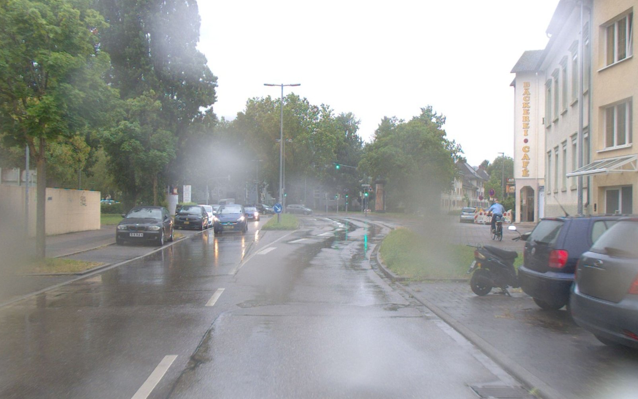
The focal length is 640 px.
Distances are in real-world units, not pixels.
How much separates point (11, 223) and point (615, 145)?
20.9m

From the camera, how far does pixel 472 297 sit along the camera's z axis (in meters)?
10.9

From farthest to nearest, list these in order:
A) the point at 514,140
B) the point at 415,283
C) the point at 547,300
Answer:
1. the point at 514,140
2. the point at 415,283
3. the point at 547,300

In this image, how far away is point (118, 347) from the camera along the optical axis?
6910mm

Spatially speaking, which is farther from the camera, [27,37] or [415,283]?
[27,37]

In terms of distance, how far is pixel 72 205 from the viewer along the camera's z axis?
28824mm

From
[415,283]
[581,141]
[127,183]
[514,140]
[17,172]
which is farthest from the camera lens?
[127,183]

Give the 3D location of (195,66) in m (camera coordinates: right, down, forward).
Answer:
(-11.07, -11.33, 57.24)

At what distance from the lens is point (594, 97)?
22.8 m

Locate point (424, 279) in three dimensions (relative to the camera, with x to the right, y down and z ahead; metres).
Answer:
(2.13, 1.55, 13.01)

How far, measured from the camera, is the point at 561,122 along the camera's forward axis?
101 feet

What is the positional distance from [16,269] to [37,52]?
4828 mm

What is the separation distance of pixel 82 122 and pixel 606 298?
13.9 metres

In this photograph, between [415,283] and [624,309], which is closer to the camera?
[624,309]

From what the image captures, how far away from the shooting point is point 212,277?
13.2m

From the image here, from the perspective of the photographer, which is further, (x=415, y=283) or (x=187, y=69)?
(x=187, y=69)

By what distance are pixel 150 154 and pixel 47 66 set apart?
47.7 ft

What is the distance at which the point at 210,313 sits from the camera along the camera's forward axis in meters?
9.04

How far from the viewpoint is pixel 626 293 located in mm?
6047

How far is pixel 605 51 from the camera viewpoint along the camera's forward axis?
22.2 metres

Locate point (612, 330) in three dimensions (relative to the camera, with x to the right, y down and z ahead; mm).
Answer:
(2828, 1206, 6225)

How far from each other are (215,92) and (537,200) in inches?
1180

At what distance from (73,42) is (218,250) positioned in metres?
18.7
